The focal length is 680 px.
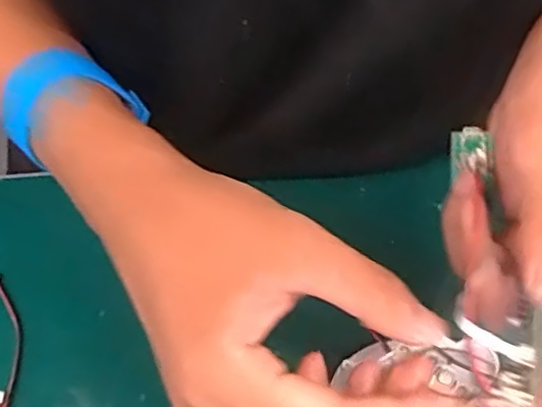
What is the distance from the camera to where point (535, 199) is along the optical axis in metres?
0.21

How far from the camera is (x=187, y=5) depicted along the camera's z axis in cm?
26.8

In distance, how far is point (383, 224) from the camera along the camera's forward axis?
378mm

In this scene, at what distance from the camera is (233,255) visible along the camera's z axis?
0.726 ft

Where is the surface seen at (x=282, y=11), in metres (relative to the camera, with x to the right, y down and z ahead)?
(0.005, -0.072, 0.261)

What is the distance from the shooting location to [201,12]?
10.51 inches

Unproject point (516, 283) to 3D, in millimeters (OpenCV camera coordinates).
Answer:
(96, 31, 258)

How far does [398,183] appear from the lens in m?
0.38

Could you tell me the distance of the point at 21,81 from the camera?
28.6 cm

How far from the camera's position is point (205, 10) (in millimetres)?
265

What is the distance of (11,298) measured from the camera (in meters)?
0.35
